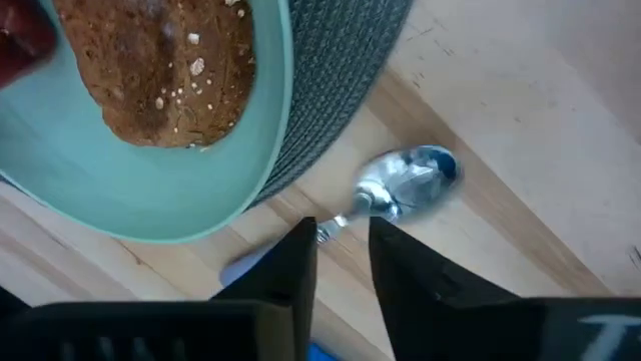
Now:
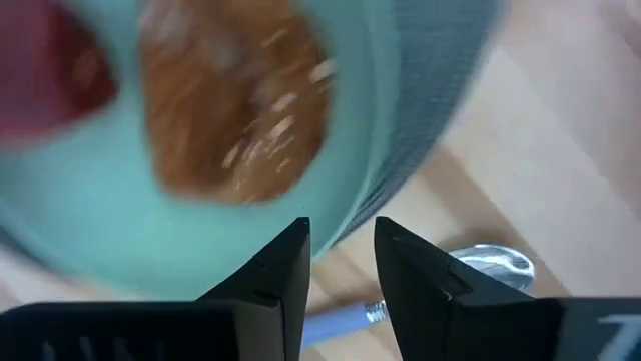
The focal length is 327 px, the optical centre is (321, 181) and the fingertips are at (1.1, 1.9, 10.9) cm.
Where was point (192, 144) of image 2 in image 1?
[127, 91]
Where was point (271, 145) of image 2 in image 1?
[196, 85]
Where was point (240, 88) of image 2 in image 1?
[153, 22]
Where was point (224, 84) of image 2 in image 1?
[138, 18]
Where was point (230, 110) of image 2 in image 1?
[150, 50]
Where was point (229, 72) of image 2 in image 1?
[140, 4]
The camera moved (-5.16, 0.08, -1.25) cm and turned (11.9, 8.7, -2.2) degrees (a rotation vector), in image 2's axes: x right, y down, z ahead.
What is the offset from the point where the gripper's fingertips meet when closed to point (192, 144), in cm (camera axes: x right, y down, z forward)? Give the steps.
Match in image 1: (127, 91)
Lens distortion: small
With the camera's turn undone = (127, 91) rotated by (-11.9, -8.7, 2.2) degrees = (65, 147)
Parallax in x = 65 - 192 = -127 px
Pixels from centre = 65 - 321 = -256 px
Depth = (focal length · move right - pixels from centre · move ahead) / parallax = (327 · (-5.16) - (-256) · (-1.25)) / (-127) = (-1687.32 - 320) / (-127) = -2007.32 / (-127) = 15.8 cm
Right of the camera = (x - centre x) · depth / focal length = (192 - 321) · 15.8 / 327 = -6.2 cm
Down from the camera = (y - centre y) · depth / focal length = (144 - 181) · 15.8 / 327 = -1.8 cm
Offset = (right, down, depth) - fingertips = (-6.2, -1.8, 15.8) - (1.1, 1.9, 10.9) = (-7.3, -3.7, 4.9) cm
Would closing now pinch that exact spot? no
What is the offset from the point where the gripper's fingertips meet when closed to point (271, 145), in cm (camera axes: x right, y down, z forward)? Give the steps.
Match in image 1: (196, 85)
Lens distortion: small
With the camera's turn undone = (196, 85) rotated by (-11.9, -8.7, 2.2) degrees = (144, 146)
Parallax in x = 144 - 271 = -127 px
Pixels from centre = 144 - 321 = -177 px
Depth = (focal length · move right - pixels from centre · move ahead) / parallax = (327 · (-5.16) - (-177) · (-1.25)) / (-127) = (-1687.32 - 221.25) / (-127) = -1908.57 / (-127) = 15.0 cm
Right of the camera = (x - centre x) · depth / focal length = (271 - 321) · 15.0 / 327 = -2.3 cm
Down from the camera = (y - centre y) · depth / focal length = (145 - 181) · 15.0 / 327 = -1.7 cm
Offset = (right, down, depth) - fingertips = (-2.3, -1.7, 15.0) - (1.1, 1.9, 10.9) = (-3.4, -3.6, 4.1) cm
Would closing now pinch that exact spot? no
